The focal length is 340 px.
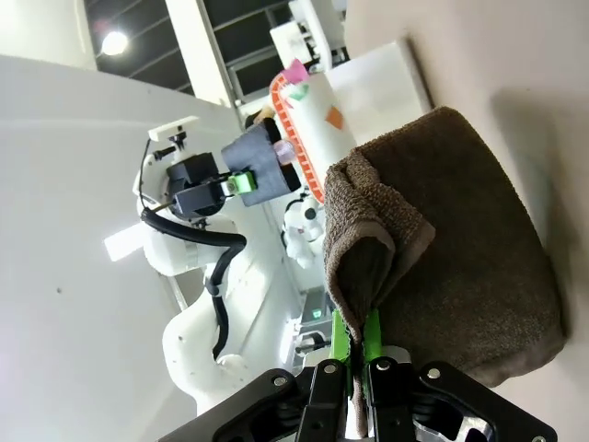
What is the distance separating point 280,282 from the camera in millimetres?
5247

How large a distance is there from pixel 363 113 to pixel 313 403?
0.294 meters

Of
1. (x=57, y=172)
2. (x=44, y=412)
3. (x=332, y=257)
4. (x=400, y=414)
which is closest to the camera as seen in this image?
(x=400, y=414)

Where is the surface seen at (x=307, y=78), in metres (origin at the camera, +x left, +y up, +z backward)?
(-0.015, 0.125, -0.256)

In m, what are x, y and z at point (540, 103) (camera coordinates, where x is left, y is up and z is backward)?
(-0.118, 0.060, -0.118)

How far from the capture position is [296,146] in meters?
0.303

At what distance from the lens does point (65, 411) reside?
4.355ft

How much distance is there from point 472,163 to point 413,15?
0.566 feet

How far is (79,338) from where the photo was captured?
163.2 centimetres

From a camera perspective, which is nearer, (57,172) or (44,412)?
(44,412)

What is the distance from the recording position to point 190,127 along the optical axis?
458 millimetres

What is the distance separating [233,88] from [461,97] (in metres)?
5.841

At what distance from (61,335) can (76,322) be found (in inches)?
5.94

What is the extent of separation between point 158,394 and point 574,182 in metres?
2.540

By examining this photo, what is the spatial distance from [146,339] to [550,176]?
2.508 meters

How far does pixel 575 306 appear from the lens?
125mm

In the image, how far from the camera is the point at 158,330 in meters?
2.362

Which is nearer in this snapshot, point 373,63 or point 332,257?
point 332,257

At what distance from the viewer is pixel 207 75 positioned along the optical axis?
5186mm

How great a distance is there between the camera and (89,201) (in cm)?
205.6

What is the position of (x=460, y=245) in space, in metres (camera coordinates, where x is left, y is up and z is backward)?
(-0.079, -0.006, -0.142)

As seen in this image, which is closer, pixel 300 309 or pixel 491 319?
pixel 491 319

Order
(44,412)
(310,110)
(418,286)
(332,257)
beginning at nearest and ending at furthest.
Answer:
(332,257), (418,286), (310,110), (44,412)
